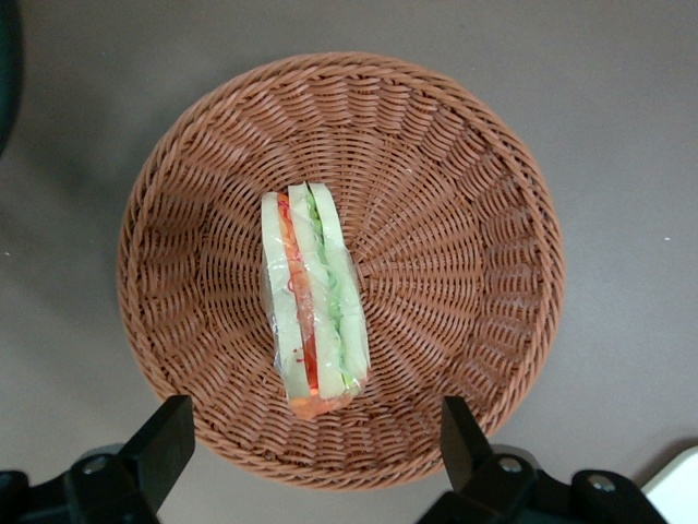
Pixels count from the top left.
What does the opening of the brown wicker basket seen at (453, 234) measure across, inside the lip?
~27.2 centimeters
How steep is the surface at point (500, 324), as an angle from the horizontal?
~62°
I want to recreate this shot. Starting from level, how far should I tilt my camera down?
~82°
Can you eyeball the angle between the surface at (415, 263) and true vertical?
~85°
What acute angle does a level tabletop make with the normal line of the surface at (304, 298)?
~46°
